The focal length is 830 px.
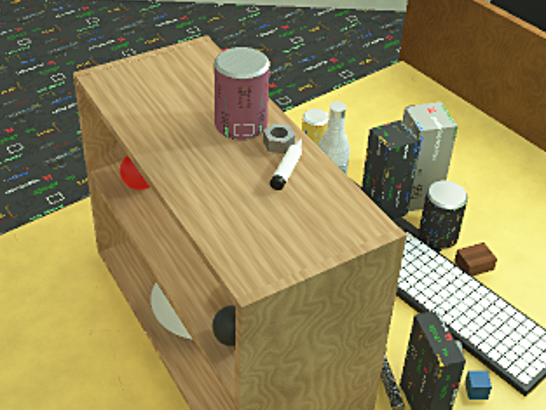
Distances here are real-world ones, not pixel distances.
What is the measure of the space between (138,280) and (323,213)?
0.521 metres

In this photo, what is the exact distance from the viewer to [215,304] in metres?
1.169

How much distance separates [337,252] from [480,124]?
0.956 metres

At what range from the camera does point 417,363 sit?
1.234m

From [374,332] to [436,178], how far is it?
0.536 meters

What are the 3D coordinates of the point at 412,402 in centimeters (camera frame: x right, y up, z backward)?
(21.1, -29.6, -128.4)

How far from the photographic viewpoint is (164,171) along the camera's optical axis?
3.555 ft

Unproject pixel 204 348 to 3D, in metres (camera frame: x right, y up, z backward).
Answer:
(-0.090, -0.188, -1.115)

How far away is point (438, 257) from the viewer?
4.945ft

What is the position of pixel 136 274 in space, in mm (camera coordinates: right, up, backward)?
(-237, -121, -1456)

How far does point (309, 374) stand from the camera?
1093 millimetres

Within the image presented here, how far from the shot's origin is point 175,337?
136.1cm

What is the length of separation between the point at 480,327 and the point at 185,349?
1.599 ft

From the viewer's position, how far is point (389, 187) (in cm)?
152.9

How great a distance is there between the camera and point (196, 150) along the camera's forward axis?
1117mm

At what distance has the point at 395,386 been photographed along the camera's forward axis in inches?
51.14
